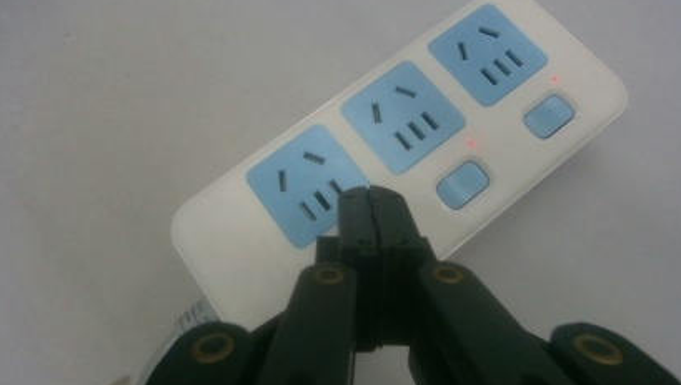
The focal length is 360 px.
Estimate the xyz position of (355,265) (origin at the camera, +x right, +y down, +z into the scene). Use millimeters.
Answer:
(3, 16, 78)

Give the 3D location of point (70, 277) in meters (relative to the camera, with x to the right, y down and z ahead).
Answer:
(-0.112, 0.035, 0.148)

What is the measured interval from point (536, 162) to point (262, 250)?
0.100 m

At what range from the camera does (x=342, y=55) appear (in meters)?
0.171

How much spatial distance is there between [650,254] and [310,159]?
14.2 cm

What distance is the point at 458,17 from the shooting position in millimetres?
142

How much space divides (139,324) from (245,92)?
10.8 cm

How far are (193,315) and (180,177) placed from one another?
63 mm

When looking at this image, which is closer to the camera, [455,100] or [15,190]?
[455,100]

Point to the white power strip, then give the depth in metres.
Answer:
[516, 84], 0.134 metres

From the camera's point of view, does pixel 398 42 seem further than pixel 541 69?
Yes

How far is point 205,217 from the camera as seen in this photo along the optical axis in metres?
0.123

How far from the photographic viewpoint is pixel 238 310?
0.116 metres

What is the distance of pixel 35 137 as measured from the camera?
0.163m

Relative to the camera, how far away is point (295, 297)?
6.5 centimetres

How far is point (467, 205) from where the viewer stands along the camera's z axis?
124 millimetres

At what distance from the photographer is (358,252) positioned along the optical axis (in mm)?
78

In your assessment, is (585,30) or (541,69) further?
(585,30)
